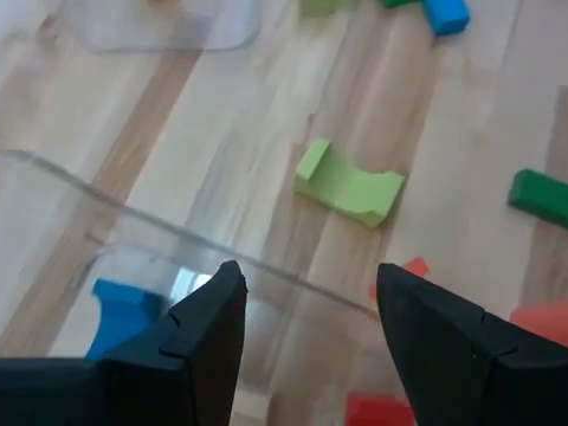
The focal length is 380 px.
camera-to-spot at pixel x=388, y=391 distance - 22.4 centimeters
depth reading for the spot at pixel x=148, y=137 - 27.3 centimeters
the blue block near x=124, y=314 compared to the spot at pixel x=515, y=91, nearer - the blue block near x=124, y=314
